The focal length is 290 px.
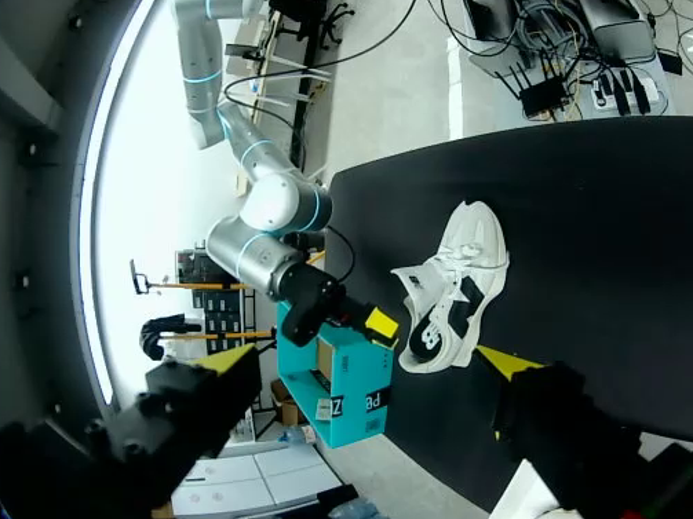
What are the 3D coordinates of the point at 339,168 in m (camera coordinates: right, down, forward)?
(-0.066, -0.818, 2.529)

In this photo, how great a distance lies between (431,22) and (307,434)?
410.4 cm

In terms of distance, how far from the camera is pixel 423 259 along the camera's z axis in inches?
22.04

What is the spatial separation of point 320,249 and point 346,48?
2133 millimetres

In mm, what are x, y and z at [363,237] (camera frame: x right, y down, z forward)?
(43, -58, 758)

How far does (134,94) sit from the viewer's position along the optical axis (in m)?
2.265

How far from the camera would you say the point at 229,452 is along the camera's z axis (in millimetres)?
2629

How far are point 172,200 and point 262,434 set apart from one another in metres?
2.990

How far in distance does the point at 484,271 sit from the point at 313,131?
10.262ft

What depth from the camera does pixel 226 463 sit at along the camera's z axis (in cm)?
248.3

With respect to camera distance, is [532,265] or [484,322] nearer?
[532,265]

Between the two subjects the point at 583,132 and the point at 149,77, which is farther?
the point at 149,77

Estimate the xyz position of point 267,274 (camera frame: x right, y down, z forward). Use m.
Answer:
(-0.122, 0.024, 0.441)

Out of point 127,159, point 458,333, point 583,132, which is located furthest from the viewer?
point 127,159

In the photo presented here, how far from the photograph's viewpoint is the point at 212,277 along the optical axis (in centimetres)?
270.1

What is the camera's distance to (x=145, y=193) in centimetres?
257.3

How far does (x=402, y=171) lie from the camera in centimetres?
61.2

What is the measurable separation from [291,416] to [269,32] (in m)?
4.540

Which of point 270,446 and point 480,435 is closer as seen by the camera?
point 480,435

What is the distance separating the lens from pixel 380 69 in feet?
6.486

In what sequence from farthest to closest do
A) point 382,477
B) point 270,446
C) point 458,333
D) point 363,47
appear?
point 270,446 > point 363,47 > point 382,477 > point 458,333

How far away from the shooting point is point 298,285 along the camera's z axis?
430mm

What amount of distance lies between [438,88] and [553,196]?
1.508 meters
